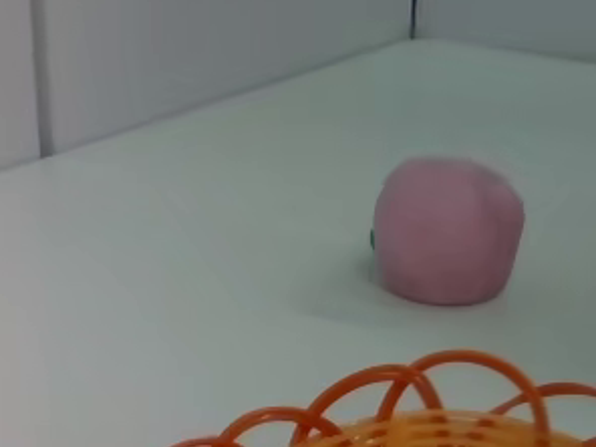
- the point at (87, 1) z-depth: 58.8 centimetres.
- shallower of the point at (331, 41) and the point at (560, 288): The point at (560, 288).
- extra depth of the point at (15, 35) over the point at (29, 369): 15.7 centimetres.
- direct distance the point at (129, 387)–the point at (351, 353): 7.4 centimetres.
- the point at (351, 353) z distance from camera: 41.2 centimetres.
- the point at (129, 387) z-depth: 38.9 centimetres.
